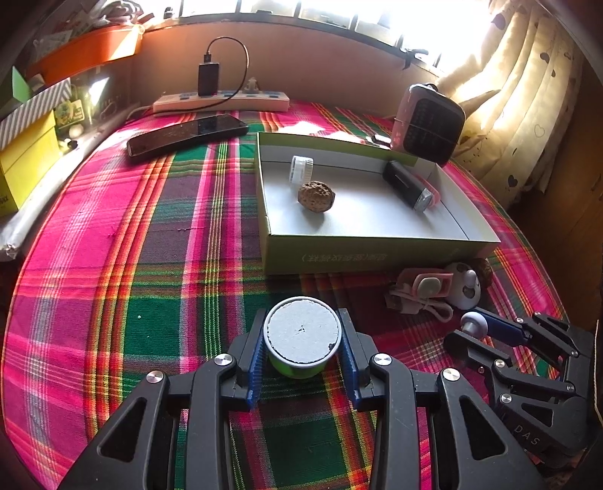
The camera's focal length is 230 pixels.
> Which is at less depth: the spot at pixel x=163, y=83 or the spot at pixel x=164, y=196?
the spot at pixel x=164, y=196
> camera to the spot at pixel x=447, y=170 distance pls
roughly 0.379 m
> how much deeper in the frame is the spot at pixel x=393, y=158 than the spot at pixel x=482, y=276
roughly 0.090 m
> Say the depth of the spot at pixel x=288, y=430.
roughly 0.092 m
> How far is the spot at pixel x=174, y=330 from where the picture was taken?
roughly 0.112 m
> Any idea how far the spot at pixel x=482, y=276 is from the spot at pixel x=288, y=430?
roughly 0.196 m
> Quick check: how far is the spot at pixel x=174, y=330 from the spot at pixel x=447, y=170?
roughly 0.502 m
